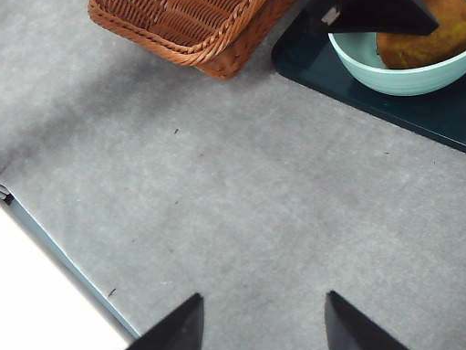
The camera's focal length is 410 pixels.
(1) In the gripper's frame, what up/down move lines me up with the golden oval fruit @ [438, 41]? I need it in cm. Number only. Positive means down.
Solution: -7.5
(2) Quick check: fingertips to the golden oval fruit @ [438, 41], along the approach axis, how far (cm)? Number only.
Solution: 20.5
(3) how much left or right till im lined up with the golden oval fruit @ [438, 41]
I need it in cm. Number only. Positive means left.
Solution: -12.1
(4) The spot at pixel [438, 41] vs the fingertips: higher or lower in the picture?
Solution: higher
